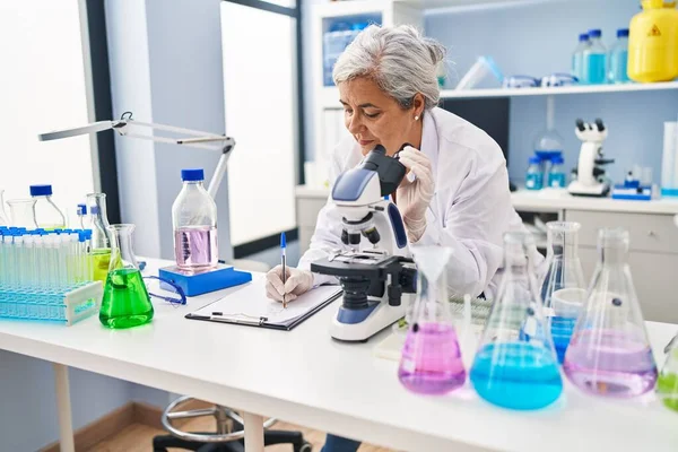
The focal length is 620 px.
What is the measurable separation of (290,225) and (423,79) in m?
2.24

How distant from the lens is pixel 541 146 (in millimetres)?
3053

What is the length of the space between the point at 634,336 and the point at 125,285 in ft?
2.99

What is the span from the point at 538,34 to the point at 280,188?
63.3 inches

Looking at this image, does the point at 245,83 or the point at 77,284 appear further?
the point at 245,83

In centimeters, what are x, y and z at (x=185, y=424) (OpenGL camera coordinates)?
(-60, -77, -242)

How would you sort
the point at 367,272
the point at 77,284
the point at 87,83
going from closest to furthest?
the point at 367,272 < the point at 77,284 < the point at 87,83

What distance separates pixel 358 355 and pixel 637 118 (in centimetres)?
238

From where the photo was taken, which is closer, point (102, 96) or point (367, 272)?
point (367, 272)

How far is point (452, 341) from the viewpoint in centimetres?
91

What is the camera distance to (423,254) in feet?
2.96

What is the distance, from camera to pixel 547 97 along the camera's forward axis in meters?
3.04

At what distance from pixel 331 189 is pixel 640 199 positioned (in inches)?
71.5

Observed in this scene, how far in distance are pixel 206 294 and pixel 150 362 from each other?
416 millimetres

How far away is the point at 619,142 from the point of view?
9.64 feet

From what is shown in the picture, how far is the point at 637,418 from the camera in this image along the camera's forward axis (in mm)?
834

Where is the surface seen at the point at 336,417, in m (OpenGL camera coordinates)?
(0.00, -0.27, -0.88)

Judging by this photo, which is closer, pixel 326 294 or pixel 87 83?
pixel 326 294

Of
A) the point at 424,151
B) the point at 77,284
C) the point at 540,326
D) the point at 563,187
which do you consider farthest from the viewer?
the point at 563,187

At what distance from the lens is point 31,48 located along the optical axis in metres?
2.04

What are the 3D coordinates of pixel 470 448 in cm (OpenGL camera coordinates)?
(17, -28, -79)

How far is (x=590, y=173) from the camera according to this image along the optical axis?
264 centimetres

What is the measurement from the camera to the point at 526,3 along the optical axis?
3.03 m
